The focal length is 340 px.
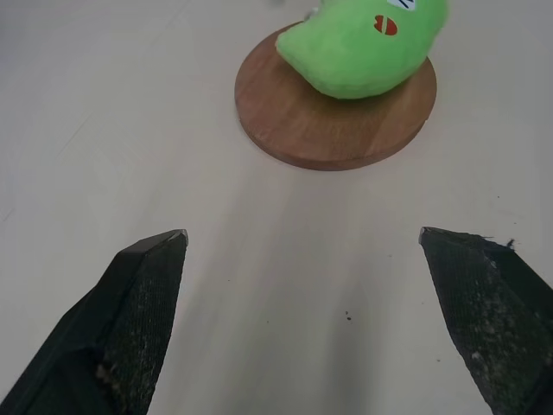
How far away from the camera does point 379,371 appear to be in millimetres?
166

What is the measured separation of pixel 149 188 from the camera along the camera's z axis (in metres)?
0.234

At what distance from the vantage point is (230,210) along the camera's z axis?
21.8 cm

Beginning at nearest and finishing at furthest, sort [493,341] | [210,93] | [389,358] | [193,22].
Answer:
1. [493,341]
2. [389,358]
3. [210,93]
4. [193,22]

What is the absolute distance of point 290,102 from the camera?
0.782ft

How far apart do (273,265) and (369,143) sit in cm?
9.8

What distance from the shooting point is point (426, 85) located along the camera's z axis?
232mm

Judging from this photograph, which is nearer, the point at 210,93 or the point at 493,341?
the point at 493,341

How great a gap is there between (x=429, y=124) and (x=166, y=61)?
0.218m

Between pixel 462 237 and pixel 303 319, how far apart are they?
0.116 m

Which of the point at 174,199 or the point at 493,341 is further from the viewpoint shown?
the point at 174,199

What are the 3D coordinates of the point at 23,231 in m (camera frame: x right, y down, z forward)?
(-0.174, 0.015, 0.234)

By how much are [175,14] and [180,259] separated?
12.16 inches

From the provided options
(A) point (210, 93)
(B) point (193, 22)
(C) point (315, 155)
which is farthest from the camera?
(B) point (193, 22)

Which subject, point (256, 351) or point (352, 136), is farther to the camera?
point (352, 136)

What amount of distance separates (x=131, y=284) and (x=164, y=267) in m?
0.017

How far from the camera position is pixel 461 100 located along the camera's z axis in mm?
235

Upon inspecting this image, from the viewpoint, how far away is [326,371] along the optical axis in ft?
0.560

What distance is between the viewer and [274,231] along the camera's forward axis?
20.8cm

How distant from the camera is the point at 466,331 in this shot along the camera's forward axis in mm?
81

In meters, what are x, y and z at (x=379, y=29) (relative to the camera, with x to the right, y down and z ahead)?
(0.059, -0.102, 0.193)

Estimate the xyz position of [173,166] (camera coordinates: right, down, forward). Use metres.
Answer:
(-0.072, -0.030, 0.239)

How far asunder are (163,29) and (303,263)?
0.846 feet
